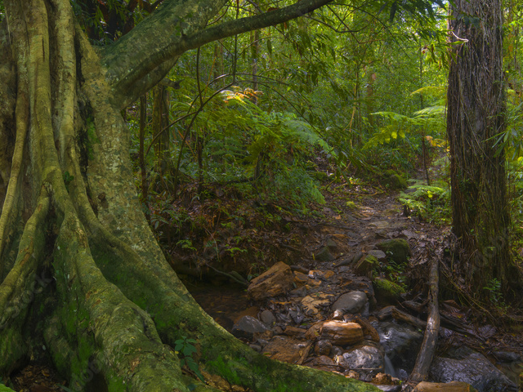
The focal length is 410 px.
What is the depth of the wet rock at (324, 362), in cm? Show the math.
Opposite edges: (304, 362), (340, 369)
True size ≈ 40.7 cm
Apparent size = sqrt((340 - 304)^2 + (369 - 362)^2) = 37 px
Depth = focal length * true size / apparent size = 410 * 40.7 / 37 = 451.0 cm
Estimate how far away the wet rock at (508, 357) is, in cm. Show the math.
Opposite edges: (492, 354), (520, 356)
True size ≈ 35.6 cm
Apparent size = sqrt((520 - 492)^2 + (356 - 354)^2) = 28 px
Depth = focal length * true size / apparent size = 410 * 35.6 / 28 = 521.3 cm
